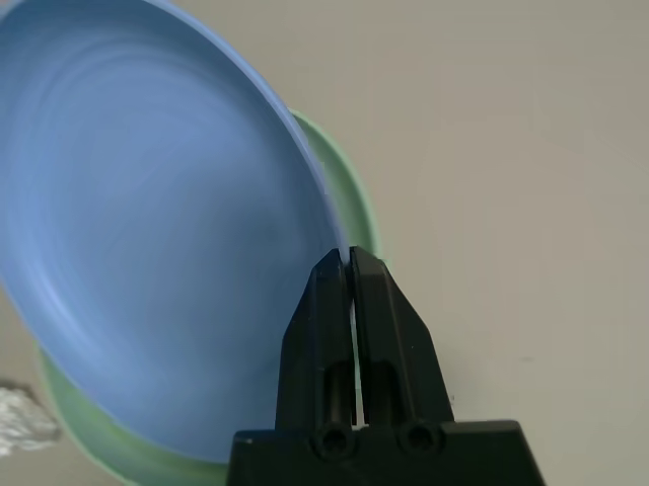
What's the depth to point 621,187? Approximately 0.163 m.
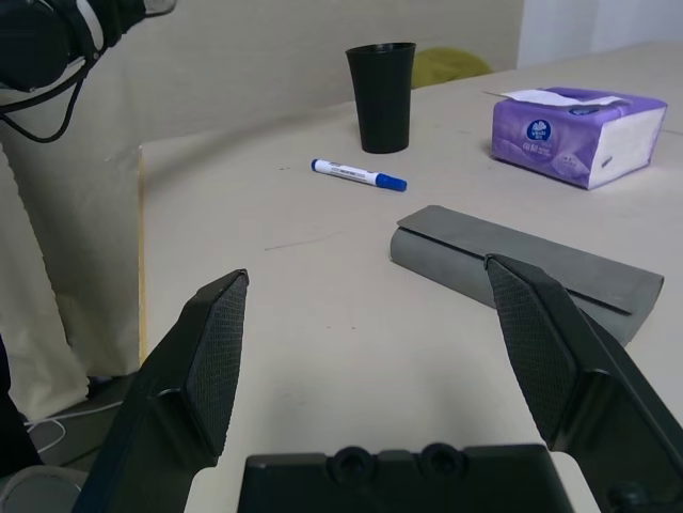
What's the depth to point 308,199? Approximately 0.429 m.
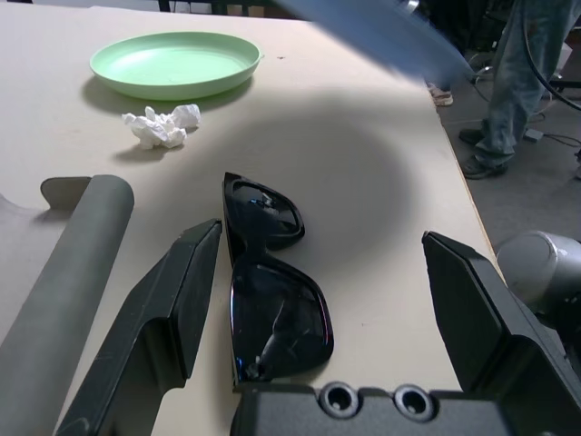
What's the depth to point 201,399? Approximately 0.155 m.
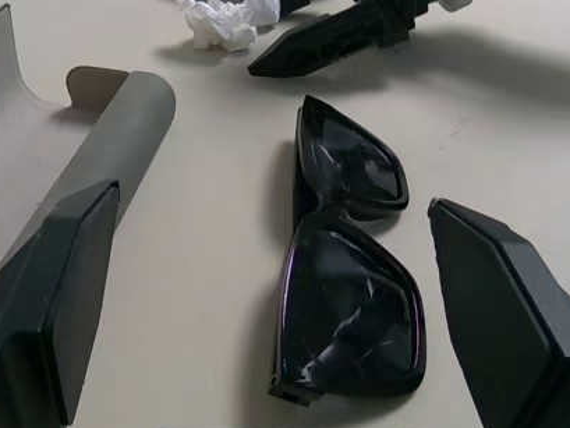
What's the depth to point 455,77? Approximately 0.325 m.
